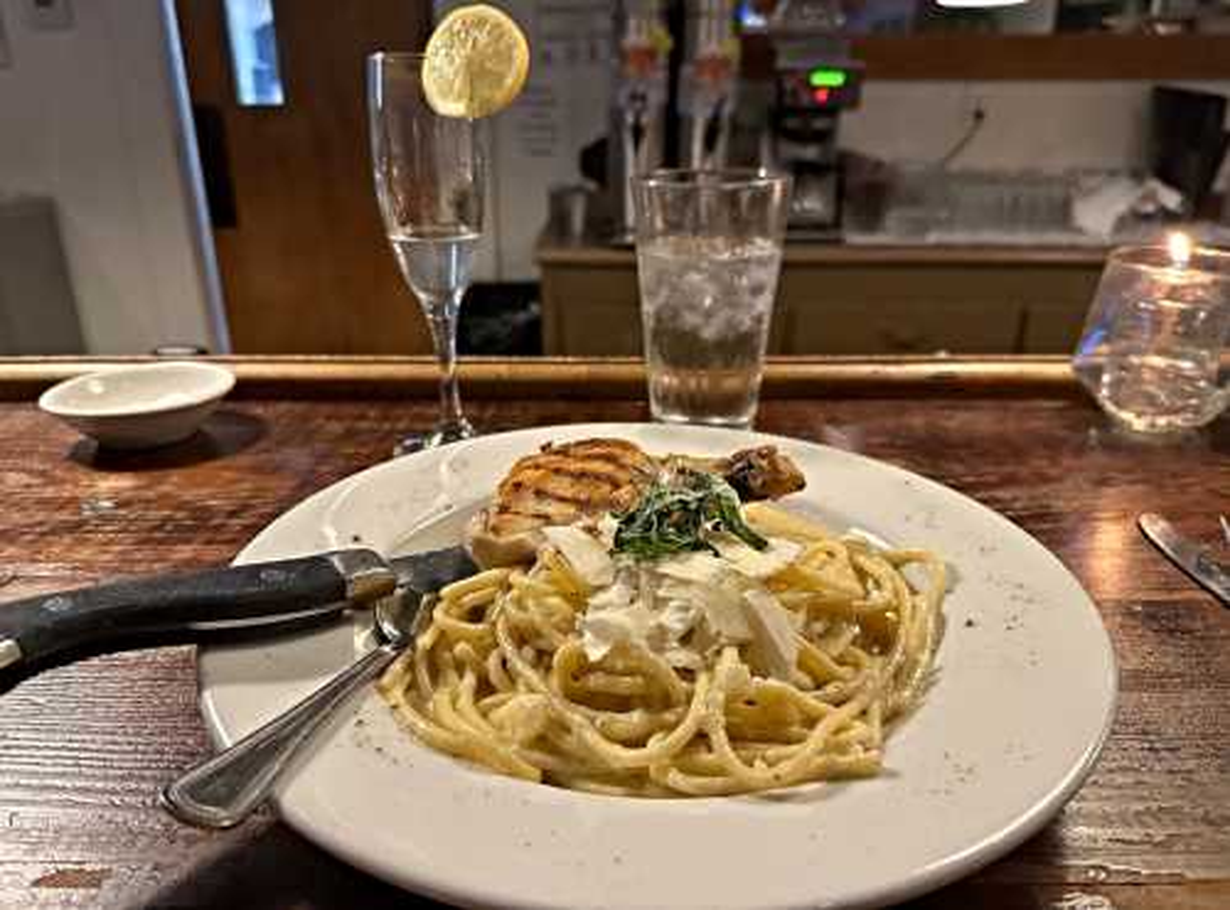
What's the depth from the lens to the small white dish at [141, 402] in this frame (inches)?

The small white dish at [141, 402] sits about 27.5 inches away.

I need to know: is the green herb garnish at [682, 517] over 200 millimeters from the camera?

yep

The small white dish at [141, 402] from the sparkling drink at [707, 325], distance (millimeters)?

That's roughly 296 millimeters.

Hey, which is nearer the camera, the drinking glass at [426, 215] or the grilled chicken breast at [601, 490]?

The grilled chicken breast is closer.

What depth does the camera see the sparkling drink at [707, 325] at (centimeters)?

I'd estimate 68.0 centimeters.

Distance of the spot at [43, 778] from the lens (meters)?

0.443 meters from the camera.

